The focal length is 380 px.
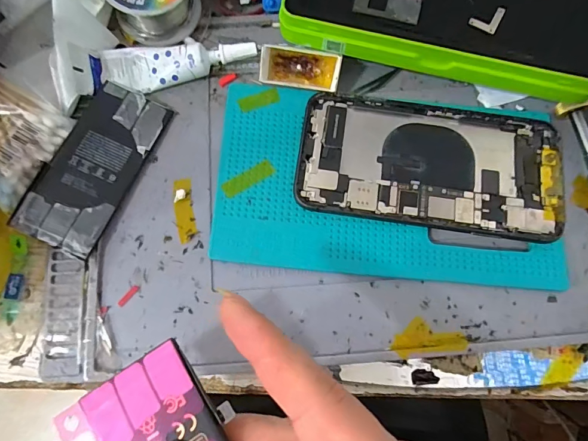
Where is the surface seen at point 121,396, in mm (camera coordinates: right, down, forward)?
(-68, 69, 149)

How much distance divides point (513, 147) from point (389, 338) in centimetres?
13.5

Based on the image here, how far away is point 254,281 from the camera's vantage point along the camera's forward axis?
0.210m

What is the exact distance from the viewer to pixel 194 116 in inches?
9.30

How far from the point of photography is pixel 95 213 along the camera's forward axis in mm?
209

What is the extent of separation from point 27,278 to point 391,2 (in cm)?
26.7

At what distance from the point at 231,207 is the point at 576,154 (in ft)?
0.692

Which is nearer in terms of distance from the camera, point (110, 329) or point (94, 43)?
point (110, 329)

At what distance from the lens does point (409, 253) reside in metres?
0.211

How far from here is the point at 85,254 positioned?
0.673 feet

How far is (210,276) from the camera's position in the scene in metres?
0.211

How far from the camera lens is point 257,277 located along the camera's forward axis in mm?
211

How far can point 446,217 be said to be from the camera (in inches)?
8.28

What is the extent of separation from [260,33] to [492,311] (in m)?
0.224

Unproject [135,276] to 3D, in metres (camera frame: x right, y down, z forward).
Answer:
(-0.087, 0.031, 0.209)

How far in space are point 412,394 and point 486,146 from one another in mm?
148

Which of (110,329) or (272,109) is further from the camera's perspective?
(272,109)

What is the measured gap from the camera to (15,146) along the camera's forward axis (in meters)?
0.206

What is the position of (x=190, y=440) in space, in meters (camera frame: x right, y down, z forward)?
(-0.039, 0.084, 0.144)

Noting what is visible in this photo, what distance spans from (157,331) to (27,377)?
72 mm
